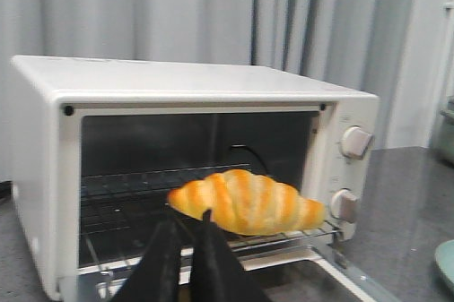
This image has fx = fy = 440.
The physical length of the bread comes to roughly 13.9 cm.
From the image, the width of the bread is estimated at 5.7 cm.
